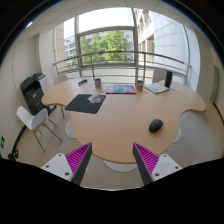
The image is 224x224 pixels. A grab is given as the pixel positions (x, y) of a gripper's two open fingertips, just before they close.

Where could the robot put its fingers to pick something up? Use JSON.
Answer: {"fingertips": [[148, 124], [163, 127]]}

